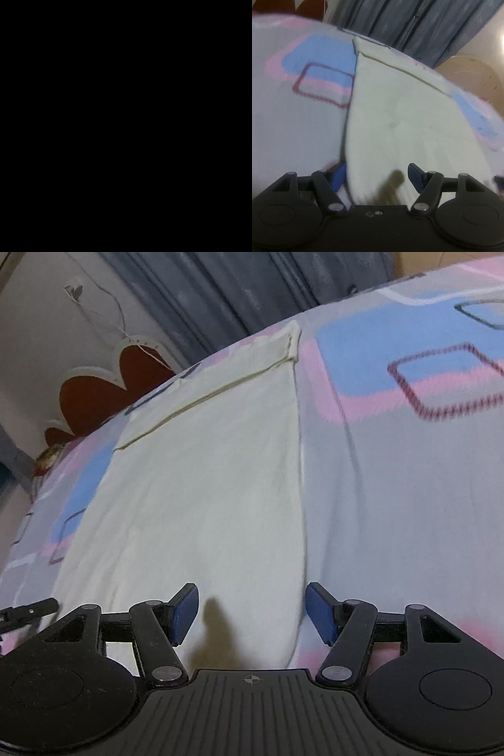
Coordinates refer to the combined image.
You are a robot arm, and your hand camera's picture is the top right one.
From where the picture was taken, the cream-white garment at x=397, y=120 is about 25.4 cm away.
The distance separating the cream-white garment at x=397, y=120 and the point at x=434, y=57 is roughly 146.5 cm.
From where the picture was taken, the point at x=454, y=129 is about 33.8 cm away.
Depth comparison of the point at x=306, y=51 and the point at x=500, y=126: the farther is the point at x=500, y=126.
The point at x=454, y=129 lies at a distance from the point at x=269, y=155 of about 38.5 cm.
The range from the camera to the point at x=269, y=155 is 12.4 cm.
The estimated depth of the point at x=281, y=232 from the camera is 3.6 cm.
